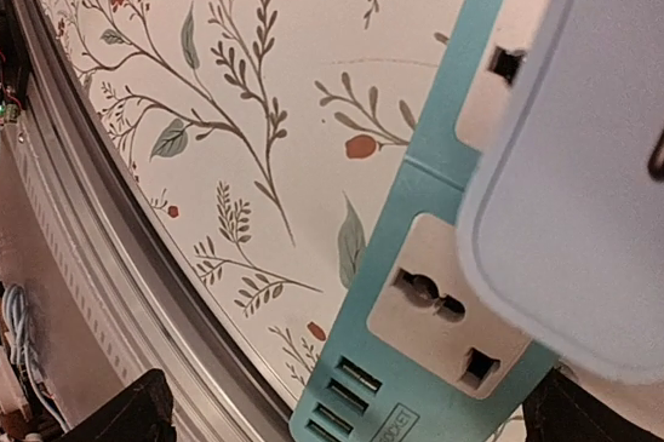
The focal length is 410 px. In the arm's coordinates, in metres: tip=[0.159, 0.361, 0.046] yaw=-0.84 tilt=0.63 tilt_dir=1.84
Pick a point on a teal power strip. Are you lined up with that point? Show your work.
Teal power strip: at (373, 414)
Going straight down, the gripper lands at: (359, 384)
Gap right in the picture ≈ 0.005 m
Gap up in the picture ≈ -0.010 m
Picture right, in the arm's axes = (cos(yaw), sin(yaw)) = (cos(-0.84), sin(-0.84)) = (0.667, -0.745)
Picture up, in the arm's axes = (-sin(yaw), cos(yaw)) = (0.745, 0.667)
Move = gap right × picture right + gap up × picture up = 0.005 × (0.667, -0.745) + (-0.010) × (0.745, 0.667) = (-0.004, -0.010) m
Goal = tip + move = (0.159, 0.361) + (-0.004, -0.010) = (0.155, 0.351) m
Distance to move = √((-0.004)² + (-0.010)²) = 0.011 m
Lined up (within 0.02 m)? 0.011 < 0.02, so yes
